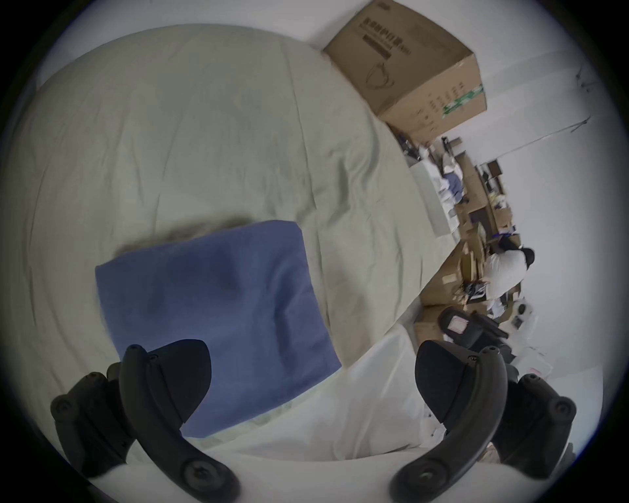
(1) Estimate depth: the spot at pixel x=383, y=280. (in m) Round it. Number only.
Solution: 0.34
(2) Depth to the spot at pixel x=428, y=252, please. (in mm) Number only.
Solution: 492
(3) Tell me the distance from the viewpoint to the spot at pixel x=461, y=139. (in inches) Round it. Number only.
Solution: 62
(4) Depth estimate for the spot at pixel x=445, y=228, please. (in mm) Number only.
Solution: 549
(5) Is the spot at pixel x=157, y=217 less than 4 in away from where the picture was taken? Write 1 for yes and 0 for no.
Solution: 0
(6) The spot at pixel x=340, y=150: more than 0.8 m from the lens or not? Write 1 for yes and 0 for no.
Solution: 0
